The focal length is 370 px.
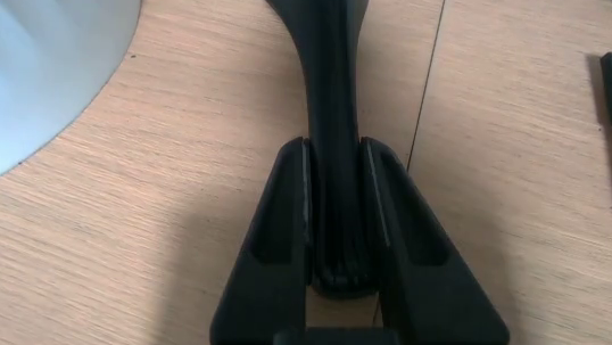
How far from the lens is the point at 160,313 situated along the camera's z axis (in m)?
0.127

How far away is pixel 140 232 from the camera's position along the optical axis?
137mm

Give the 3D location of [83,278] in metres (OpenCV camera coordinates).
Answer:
(-0.079, 0.037, 0.131)

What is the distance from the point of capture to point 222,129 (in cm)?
15.7

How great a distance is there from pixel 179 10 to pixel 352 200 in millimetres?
137

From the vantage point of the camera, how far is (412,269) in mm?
81

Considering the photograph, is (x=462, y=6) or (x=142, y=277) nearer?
(x=142, y=277)

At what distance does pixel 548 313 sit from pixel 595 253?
1.21 inches

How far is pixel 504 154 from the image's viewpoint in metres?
0.153

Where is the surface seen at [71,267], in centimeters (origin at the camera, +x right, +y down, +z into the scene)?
(-8.4, 3.4, 13.2)

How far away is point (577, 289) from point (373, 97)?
0.105 meters

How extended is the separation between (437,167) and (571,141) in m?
0.061

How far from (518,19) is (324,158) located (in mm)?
143

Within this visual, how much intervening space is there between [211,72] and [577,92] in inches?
6.62

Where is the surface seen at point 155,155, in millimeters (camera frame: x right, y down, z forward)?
(-62, -7, 151)

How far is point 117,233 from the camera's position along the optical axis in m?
0.137

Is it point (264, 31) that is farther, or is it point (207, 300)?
point (264, 31)

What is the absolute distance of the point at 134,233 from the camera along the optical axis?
0.137 m

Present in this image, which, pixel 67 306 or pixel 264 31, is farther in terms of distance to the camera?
pixel 264 31

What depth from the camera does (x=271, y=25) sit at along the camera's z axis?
0.180 m

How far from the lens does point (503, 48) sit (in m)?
0.179
